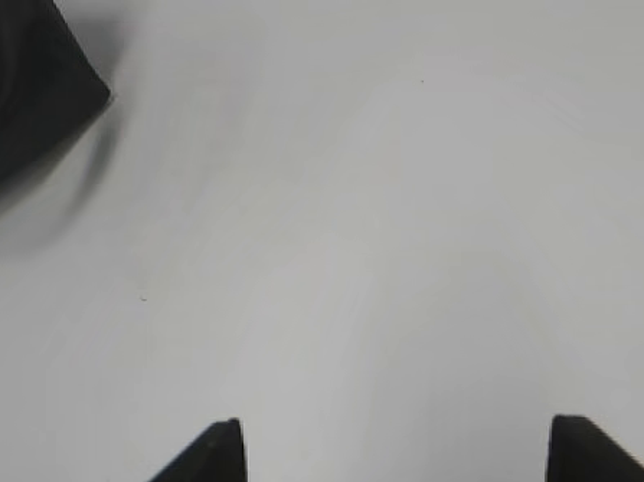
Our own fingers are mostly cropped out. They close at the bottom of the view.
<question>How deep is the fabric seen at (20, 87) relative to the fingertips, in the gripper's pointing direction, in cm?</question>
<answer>roughly 33.2 cm</answer>
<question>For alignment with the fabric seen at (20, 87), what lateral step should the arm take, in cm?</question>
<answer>20.9 cm to the left</answer>
